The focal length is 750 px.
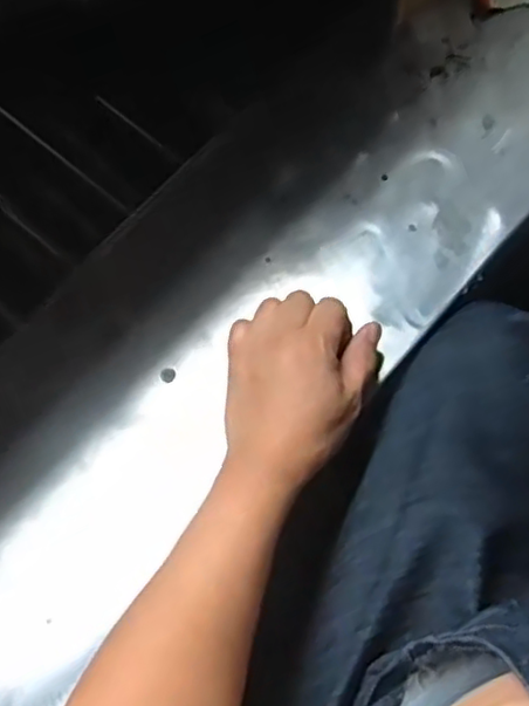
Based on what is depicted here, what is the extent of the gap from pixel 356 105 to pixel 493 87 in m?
0.114

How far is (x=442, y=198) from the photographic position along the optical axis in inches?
22.04

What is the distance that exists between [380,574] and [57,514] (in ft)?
0.727

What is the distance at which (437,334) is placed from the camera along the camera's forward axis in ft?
1.752

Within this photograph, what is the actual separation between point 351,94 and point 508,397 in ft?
0.880

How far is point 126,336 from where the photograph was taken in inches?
21.98

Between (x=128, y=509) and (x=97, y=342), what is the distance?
0.128m

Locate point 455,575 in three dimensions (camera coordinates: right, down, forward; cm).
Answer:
(11.1, 12.9, 43.4)

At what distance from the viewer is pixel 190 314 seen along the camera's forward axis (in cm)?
55.5

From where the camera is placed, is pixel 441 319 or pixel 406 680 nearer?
pixel 406 680

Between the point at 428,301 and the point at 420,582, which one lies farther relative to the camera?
the point at 428,301

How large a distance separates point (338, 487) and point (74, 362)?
0.700 feet

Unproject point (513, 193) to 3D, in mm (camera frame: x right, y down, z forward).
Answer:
(190, -122, 558)

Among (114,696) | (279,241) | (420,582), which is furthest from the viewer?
(279,241)

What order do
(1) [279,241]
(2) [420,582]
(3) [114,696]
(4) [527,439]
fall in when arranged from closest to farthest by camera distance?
(3) [114,696]
(2) [420,582]
(4) [527,439]
(1) [279,241]

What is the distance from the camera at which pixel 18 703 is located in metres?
0.478

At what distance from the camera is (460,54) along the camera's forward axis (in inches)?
23.40

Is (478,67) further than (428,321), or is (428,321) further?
(478,67)

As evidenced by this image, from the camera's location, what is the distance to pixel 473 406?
48.6cm

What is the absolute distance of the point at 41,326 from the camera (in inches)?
22.17

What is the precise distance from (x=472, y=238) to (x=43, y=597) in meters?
0.388

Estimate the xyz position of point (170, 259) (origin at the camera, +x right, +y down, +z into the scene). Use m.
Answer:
(-0.071, -0.071, 0.565)

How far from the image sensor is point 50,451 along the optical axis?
1.733 feet
